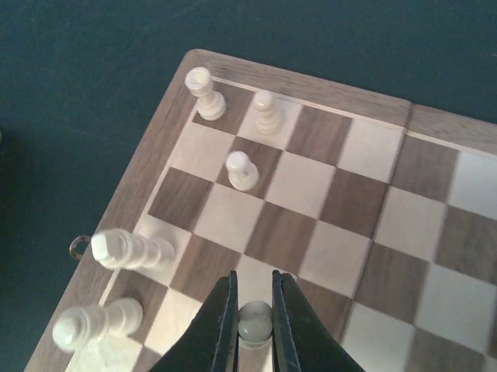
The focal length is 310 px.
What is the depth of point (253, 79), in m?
0.186
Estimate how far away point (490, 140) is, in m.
0.155
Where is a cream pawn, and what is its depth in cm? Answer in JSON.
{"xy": [255, 322], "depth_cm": 8.3}
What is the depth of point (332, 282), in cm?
14.7
